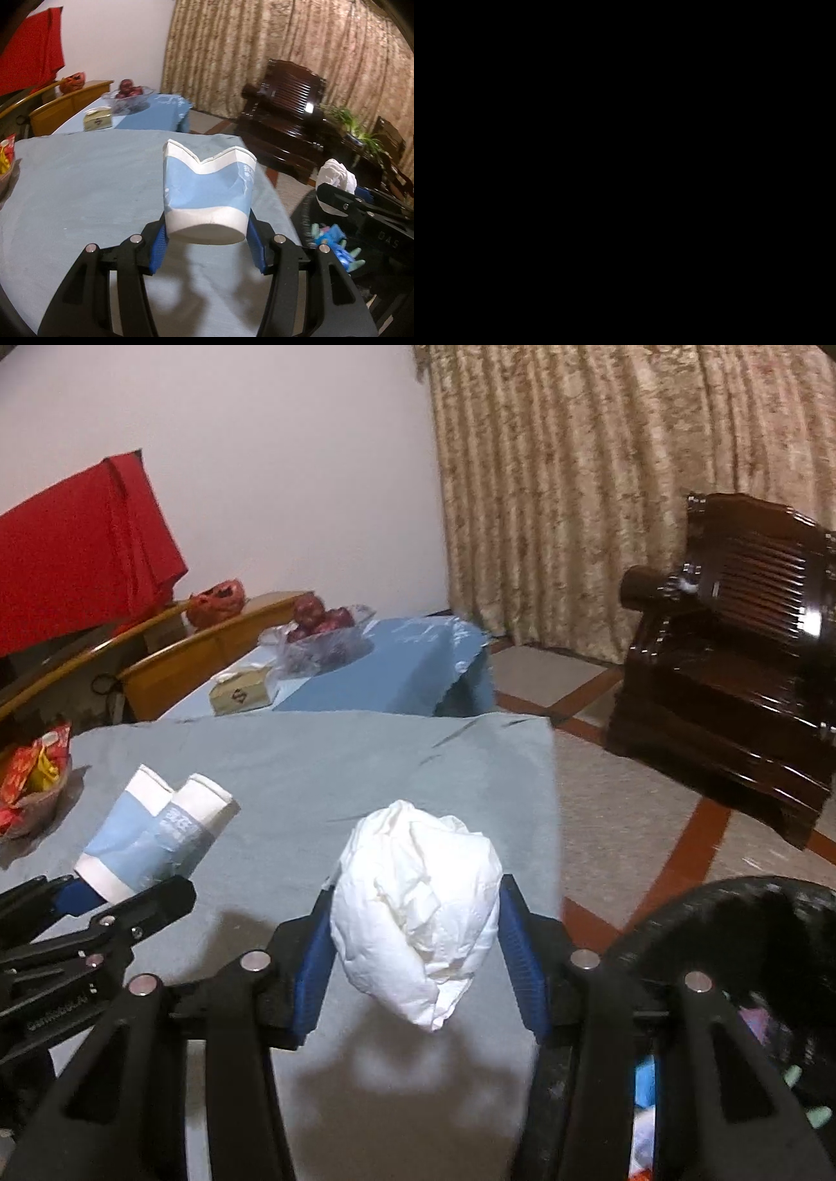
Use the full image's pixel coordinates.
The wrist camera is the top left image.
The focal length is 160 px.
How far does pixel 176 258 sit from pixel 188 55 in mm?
2418

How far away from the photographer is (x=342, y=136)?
110.5 centimetres

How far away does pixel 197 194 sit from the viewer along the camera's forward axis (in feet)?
0.312

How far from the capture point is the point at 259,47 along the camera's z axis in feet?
4.686

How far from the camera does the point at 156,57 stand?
1.837m

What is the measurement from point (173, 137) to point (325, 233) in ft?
1.710

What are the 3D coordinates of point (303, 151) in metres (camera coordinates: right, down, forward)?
(0.782, -0.153, 1.126)

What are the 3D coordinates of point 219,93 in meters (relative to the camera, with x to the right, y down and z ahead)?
(0.153, -1.052, 2.020)

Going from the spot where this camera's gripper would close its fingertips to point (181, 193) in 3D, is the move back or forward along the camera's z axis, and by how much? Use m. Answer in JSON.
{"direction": "back", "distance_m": 0.037}

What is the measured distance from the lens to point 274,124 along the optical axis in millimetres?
1252

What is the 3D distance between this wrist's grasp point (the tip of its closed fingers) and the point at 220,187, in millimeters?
39

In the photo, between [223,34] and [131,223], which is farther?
[223,34]

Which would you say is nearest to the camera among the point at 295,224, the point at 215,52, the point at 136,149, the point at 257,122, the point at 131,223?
the point at 131,223

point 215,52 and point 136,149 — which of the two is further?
point 215,52

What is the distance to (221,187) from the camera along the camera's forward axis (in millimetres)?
101

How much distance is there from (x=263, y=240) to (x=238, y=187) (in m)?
0.037

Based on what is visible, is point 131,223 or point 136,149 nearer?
point 131,223

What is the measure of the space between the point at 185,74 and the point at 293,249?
96.48 inches

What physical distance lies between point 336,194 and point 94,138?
0.599 m

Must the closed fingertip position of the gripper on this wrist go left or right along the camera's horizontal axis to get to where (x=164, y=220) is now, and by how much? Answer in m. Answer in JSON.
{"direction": "left", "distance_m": 0.027}

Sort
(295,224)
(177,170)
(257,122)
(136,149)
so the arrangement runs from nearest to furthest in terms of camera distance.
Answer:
(177,170), (295,224), (136,149), (257,122)

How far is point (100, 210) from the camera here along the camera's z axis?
0.248m

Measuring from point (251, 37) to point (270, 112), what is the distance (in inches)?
41.34

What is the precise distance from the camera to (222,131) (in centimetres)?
176.8

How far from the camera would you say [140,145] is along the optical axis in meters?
0.428

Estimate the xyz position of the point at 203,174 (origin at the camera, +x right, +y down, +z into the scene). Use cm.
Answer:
(-0.3, 0.3, 11.5)

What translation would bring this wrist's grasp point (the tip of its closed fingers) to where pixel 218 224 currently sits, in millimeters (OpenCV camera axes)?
(6, -8, -53)
